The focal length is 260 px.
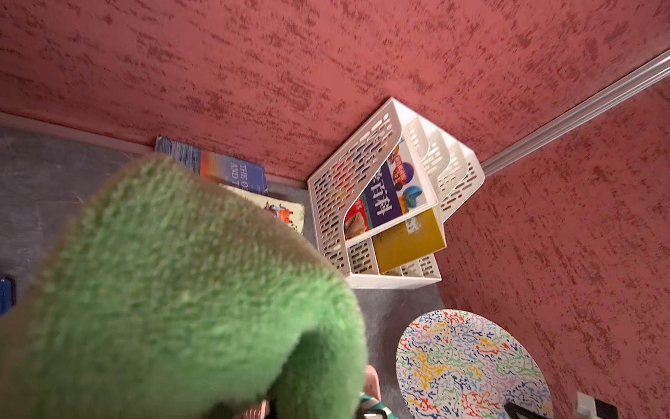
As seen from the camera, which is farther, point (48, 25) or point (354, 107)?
point (354, 107)

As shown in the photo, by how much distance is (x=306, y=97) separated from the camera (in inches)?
17.97

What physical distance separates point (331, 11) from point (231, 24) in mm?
131

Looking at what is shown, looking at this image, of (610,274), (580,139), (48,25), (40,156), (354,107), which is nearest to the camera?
(48,25)

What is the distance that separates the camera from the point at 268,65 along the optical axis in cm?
39.0

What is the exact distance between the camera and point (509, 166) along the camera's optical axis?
811mm

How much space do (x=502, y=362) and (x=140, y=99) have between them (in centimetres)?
76.3

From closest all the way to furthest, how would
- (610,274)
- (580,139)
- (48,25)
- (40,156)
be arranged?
1. (48,25)
2. (40,156)
3. (610,274)
4. (580,139)

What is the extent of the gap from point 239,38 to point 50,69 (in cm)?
24.8

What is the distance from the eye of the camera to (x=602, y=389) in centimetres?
62.3

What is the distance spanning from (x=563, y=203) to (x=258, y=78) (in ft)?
2.557

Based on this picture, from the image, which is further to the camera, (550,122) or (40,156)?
(550,122)

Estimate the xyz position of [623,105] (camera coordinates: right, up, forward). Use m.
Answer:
(0.655, 0.221, 0.657)

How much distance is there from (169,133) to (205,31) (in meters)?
0.200

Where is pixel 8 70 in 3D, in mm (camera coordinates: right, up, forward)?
(-416, 166, 307)

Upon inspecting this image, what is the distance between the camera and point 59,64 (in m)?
0.318

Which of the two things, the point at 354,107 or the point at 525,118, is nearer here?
the point at 354,107

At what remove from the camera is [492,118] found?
0.648m

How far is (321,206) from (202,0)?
39.8 centimetres

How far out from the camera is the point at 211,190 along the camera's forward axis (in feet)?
0.208

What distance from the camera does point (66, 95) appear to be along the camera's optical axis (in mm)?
351

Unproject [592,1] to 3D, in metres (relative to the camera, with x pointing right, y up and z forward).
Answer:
(0.389, 0.296, 0.438)

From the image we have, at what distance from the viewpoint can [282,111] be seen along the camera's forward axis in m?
0.470
